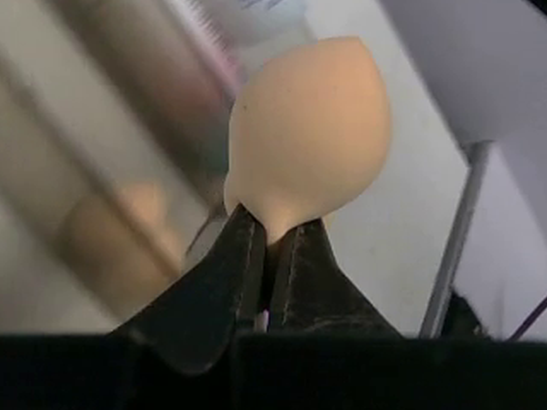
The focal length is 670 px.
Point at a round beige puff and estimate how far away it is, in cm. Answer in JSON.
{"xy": [311, 113], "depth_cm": 12.1}
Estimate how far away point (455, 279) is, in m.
0.568
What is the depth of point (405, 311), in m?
0.502
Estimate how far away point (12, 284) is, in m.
0.265
